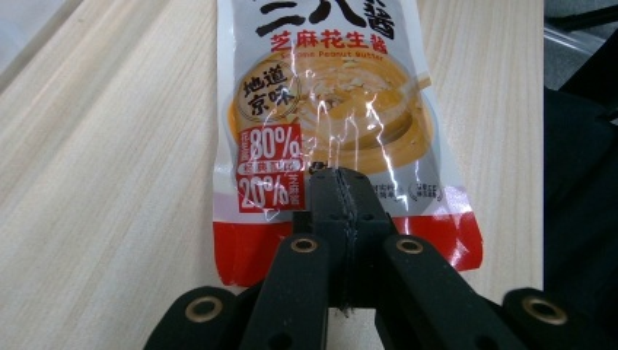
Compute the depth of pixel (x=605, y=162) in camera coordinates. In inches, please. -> I'd estimate 9.0 in.
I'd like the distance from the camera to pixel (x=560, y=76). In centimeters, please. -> Depth: 112.5 cm.
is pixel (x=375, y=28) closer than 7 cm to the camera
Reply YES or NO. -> NO.
